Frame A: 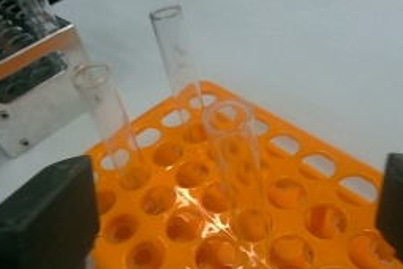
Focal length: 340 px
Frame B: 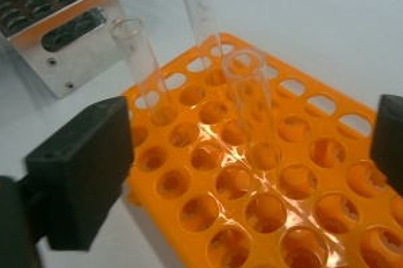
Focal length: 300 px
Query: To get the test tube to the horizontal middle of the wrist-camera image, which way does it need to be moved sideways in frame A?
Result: Right
